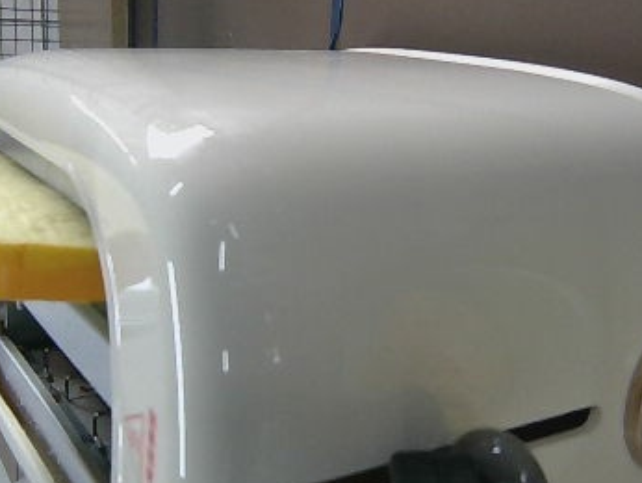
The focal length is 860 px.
> What is the distance between the camera and the grey lever knob @ <496, 467>?
a: 159 mm b: 297 mm
a
> Need depth of the spot at <273, 84> from the camera.
a: 357 mm b: 196 mm
b
> Looking at this photo, what's the depth of the spot at <405, 279>?
a: 79 mm b: 161 mm
b
